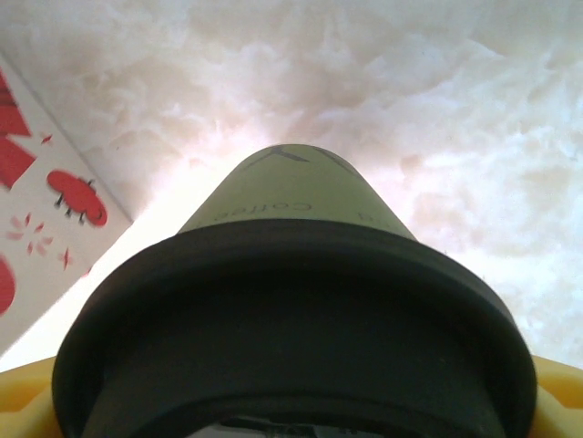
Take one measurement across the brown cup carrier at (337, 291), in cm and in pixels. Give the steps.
Physical span ≈ 6.7 cm
Opposite edges: (96, 291), (491, 291)
Span in the image = 491 − 96 = 395 px
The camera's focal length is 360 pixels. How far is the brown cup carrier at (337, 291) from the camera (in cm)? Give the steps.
Depth = focal length × physical span / span in the image = 360 × 6.7 / 395 = 6.1 cm
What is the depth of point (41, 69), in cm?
19.5
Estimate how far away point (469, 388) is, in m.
0.06
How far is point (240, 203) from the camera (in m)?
0.08
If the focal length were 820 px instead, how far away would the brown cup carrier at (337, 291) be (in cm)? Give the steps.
Depth = focal length × physical span / span in the image = 820 × 6.7 / 395 = 13.9 cm
